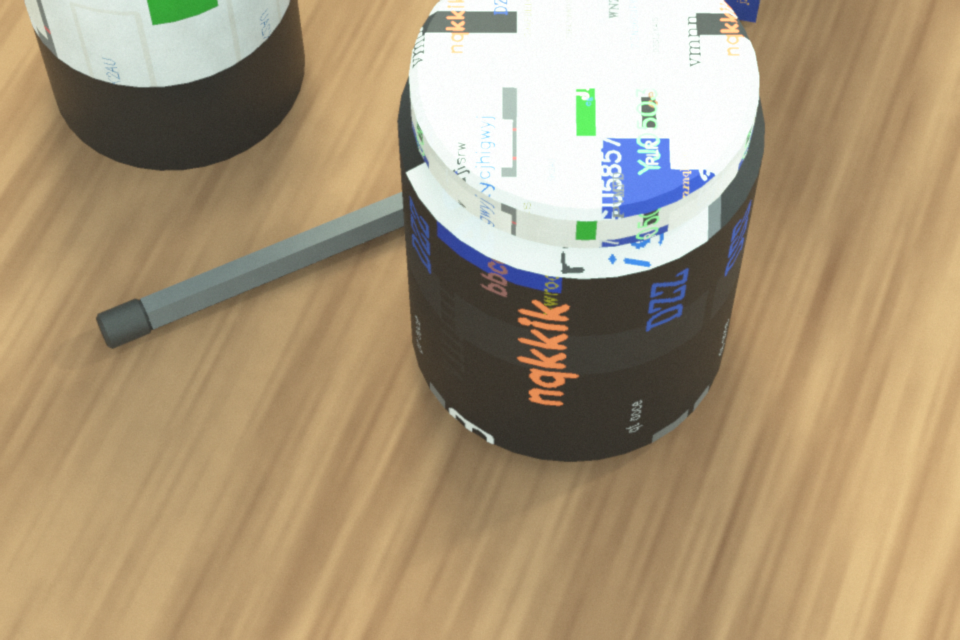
[request] Give me the depth of the jar @ 576,213. I need it in inches. No need to be exact.
[reply] 17 inches
[request] distance from the jar @ 576,213 to the pencil @ 249,272? I need it in inches. No need to be exact.
[reply] 6 inches
[request] If I'm looking through this camera, how far away is the pencil @ 249,272? I need it in inches. No need to be exact.
[reply] 22 inches
[request] Which object, the spot at pixel 419,20 or the spot at pixel 525,509, has more distance to the camera?
[reply] the spot at pixel 419,20
[request] Is the spot at pixel 552,271 nearer to the camera than the spot at pixel 748,418, or the other way round?
[reply] the spot at pixel 552,271
